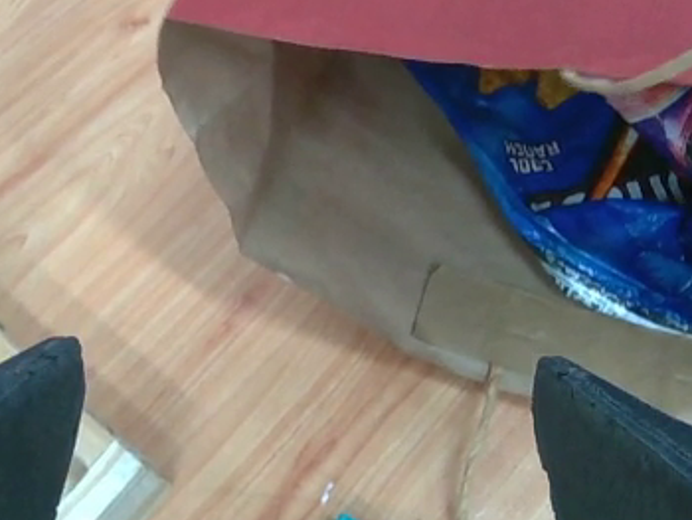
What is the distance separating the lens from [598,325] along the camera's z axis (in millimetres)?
358

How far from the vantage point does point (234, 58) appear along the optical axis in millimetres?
285

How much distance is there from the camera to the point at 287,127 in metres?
0.354

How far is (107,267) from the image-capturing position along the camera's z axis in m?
0.382

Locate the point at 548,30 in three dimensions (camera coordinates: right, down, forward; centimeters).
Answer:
(5.7, -6.4, 22.0)

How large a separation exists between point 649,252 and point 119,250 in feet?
0.821

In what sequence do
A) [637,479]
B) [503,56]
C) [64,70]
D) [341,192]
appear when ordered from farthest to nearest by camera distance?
[64,70] > [341,192] > [503,56] > [637,479]

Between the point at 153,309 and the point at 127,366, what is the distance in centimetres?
3.1

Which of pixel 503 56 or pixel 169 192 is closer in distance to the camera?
pixel 503 56

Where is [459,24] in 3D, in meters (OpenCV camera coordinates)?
(0.033, -0.069, 0.228)

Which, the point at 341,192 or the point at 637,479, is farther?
the point at 341,192

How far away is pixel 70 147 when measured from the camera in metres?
0.412

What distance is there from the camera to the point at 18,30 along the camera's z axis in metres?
0.448

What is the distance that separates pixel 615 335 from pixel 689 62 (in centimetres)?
17.9

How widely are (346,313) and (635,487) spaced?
24.4 cm

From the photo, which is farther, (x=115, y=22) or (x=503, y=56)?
(x=115, y=22)

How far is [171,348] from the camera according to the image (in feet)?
1.195

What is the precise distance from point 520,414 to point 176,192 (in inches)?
7.99

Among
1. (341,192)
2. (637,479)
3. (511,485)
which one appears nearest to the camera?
(637,479)

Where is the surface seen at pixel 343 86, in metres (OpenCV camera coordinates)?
(-0.002, -0.087, 0.390)

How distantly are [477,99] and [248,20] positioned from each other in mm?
166

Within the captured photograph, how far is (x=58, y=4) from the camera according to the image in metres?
0.456

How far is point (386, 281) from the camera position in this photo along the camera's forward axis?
1.170ft
